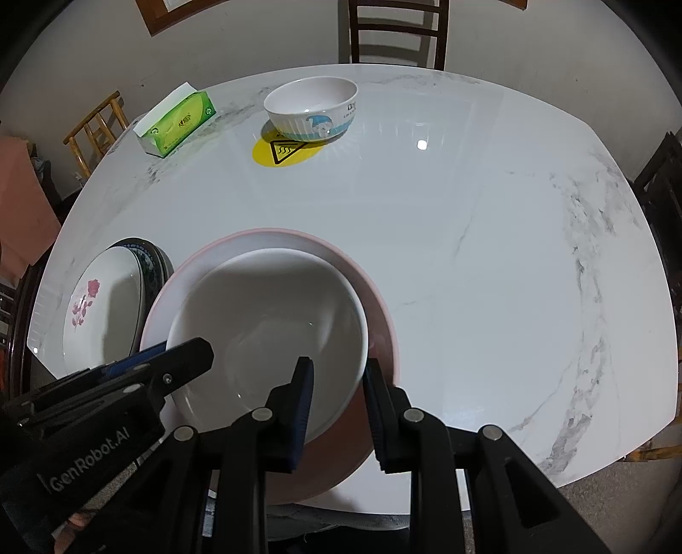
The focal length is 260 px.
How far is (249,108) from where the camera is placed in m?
0.353

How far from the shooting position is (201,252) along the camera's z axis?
14.2cm

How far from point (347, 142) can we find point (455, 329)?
24.9 cm

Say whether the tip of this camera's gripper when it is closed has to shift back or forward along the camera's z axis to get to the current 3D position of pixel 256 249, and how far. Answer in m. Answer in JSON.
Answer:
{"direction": "forward", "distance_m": 0.019}

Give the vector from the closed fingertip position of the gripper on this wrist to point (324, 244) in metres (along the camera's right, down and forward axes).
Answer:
(-0.007, -0.063, 0.007)

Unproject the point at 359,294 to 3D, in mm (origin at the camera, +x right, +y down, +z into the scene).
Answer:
(12, 0, 132)

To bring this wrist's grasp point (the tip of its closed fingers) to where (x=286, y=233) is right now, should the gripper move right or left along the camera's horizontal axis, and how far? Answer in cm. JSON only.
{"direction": "left", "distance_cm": 2.9}

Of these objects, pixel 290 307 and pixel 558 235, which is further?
pixel 558 235

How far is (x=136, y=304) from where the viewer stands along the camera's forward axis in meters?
0.226

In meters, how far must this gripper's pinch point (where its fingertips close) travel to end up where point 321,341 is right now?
0.031

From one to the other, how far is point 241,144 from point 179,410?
338mm

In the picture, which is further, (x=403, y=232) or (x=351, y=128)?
(x=351, y=128)

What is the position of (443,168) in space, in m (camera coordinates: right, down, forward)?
(0.123, -0.145, 0.257)

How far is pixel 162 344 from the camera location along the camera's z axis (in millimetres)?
129

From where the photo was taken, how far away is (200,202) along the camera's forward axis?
0.899ft

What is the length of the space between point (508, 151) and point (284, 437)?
40.4 centimetres

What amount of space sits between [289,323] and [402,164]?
0.217m

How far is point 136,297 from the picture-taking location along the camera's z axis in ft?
0.748

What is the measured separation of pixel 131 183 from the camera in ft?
1.069

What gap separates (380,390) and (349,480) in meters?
0.126

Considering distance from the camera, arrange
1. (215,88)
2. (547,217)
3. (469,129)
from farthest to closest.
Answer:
1. (215,88)
2. (469,129)
3. (547,217)

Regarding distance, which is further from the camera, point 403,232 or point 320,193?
point 320,193

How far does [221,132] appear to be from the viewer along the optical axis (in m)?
0.332

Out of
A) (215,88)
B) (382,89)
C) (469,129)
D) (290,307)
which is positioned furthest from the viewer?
(215,88)

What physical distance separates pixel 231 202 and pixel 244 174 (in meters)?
0.047

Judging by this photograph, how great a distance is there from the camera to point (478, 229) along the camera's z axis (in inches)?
8.85

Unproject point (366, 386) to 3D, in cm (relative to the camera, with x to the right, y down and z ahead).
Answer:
(1.2, 3.6, 9.9)
